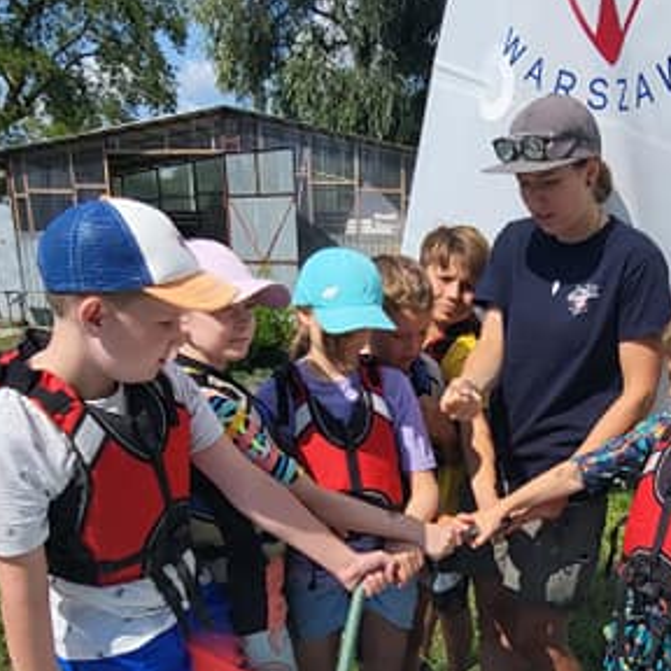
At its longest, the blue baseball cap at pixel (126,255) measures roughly 0.3 m.
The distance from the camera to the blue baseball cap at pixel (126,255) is 1.8 m.
